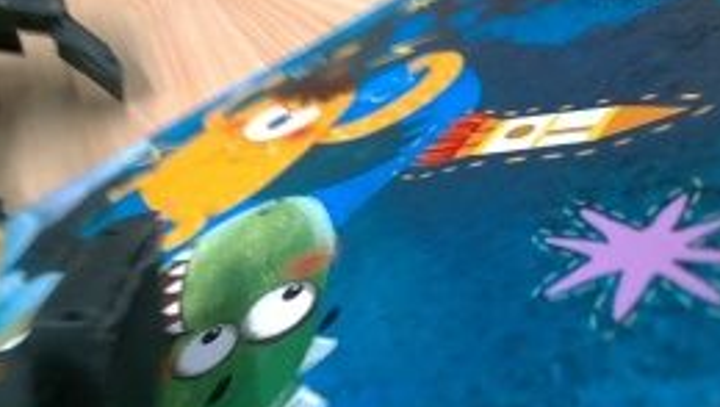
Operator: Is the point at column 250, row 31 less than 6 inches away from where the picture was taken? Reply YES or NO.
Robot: NO
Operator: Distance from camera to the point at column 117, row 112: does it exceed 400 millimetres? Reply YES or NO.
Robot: NO
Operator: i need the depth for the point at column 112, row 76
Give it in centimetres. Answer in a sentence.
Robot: The camera sees the point at column 112, row 76 at a depth of 25.4 centimetres.
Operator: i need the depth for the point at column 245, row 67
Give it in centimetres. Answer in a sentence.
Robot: From the lens, the point at column 245, row 67 is about 25.9 centimetres away.
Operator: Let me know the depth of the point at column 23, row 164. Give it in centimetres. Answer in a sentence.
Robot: The distance from the camera to the point at column 23, row 164 is 26.3 centimetres.
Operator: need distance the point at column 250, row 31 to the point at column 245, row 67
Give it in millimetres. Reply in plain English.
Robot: Straight-line distance, the point at column 250, row 31 to the point at column 245, row 67: 27 millimetres.
